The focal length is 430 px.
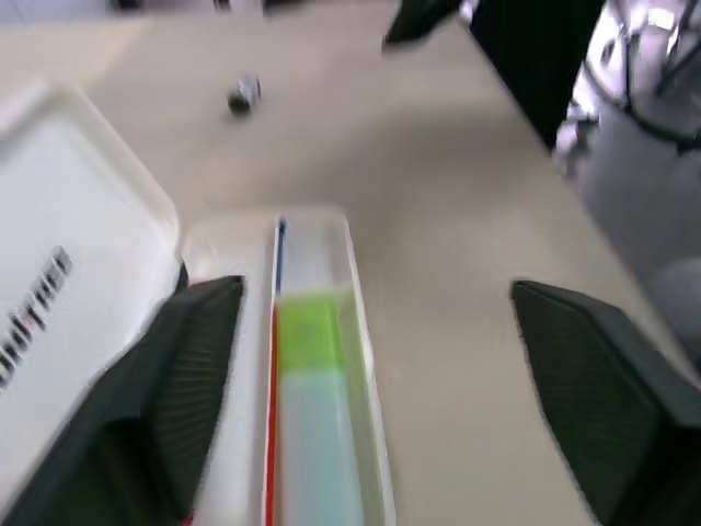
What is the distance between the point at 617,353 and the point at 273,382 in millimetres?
142

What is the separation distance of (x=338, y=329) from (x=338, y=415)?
0.143 feet

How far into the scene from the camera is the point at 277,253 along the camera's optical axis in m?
0.239

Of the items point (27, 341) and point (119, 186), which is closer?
point (27, 341)

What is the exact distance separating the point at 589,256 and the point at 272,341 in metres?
0.177

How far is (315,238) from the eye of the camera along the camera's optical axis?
0.815ft

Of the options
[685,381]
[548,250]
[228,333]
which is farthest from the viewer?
[548,250]

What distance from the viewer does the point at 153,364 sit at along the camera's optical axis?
0.208 ft

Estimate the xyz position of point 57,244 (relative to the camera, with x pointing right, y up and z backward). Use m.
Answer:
(-0.099, 0.007, -0.144)

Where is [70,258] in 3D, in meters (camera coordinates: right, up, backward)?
(-0.097, 0.002, -0.149)

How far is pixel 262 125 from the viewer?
36.6 centimetres

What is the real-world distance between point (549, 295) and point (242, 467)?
0.125m

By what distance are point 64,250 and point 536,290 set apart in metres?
0.149

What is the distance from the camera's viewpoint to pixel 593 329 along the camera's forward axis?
71 mm

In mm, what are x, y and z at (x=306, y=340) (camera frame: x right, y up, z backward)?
(-19, -34, -195)

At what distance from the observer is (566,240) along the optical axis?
24.8cm

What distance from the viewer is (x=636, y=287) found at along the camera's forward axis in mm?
217

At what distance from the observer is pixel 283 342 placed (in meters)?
0.196

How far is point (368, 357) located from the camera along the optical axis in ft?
0.632

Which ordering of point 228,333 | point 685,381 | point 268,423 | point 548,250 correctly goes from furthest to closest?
point 548,250 → point 268,423 → point 228,333 → point 685,381

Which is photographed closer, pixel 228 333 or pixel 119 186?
pixel 228 333

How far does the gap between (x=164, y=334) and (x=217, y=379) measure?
1.7cm

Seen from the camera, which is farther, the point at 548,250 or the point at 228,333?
the point at 548,250
